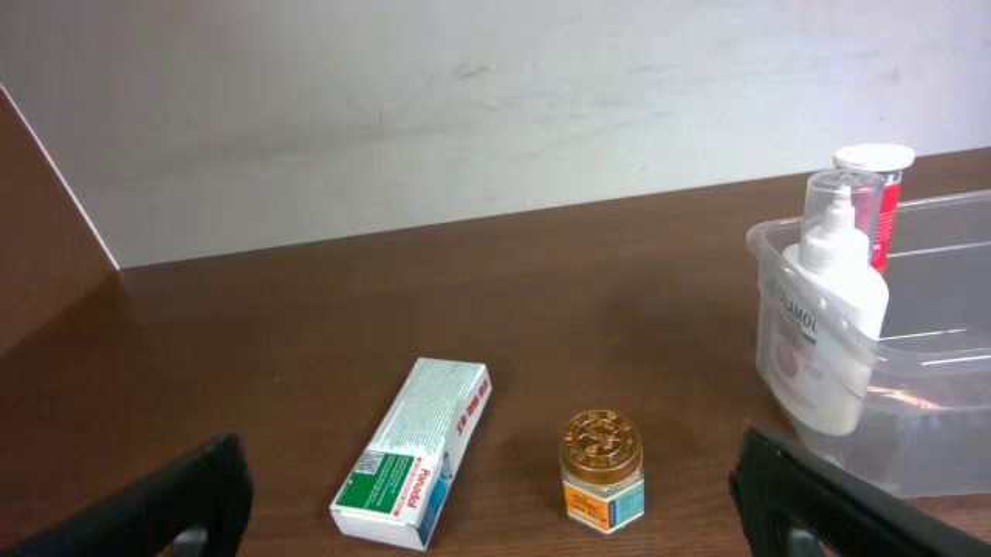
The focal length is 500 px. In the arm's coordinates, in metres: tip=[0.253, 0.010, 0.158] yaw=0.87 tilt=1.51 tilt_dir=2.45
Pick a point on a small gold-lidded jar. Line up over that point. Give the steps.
Small gold-lidded jar: at (600, 441)
Spot straight below the gripper: below the image
Error right in the image ≈ 0.032 m
Error up in the image ≈ 0.104 m
Image right, in the arm's axes = (cos(yaw), sin(yaw)) = (cos(0.87), sin(0.87)) = (0.645, 0.764)
Image up, in the arm's axes = (-sin(yaw), cos(yaw)) = (-0.764, 0.645)
Move = error right · image right + error up · image up = 0.032 · (0.645, 0.764) + 0.104 · (-0.764, 0.645) = (-0.059, 0.092) m
Goal = tip + move = (0.253, 0.010) + (-0.059, 0.092) = (0.194, 0.102) m
Distance to move = √((-0.059)² + 0.092²) = 0.109 m
Lined up to begin with (within 0.02 m)? 0.109 ≥ 0.02, so no
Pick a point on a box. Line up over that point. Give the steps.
Box: at (387, 505)
Spot straight below the gripper: below the image
Error right in the image ≈ -0.076 m
Error up in the image ≈ 0.095 m
Image right, in the arm's axes = (cos(yaw), sin(yaw)) = (cos(0.87), sin(0.87)) = (0.645, 0.764)
Image up, in the arm's axes = (-sin(yaw), cos(yaw)) = (-0.764, 0.645)
Move = error right · image right + error up · image up = -0.076 · (0.645, 0.764) + 0.095 · (-0.764, 0.645) = (-0.122, 0.003) m
Goal = tip + move = (0.253, 0.010) + (-0.122, 0.003) = (0.131, 0.013) m
Distance to move = √((-0.122)² + 0.003²) = 0.122 m
Lined up to begin with (within 0.02 m)? 0.122 ≥ 0.02, so no
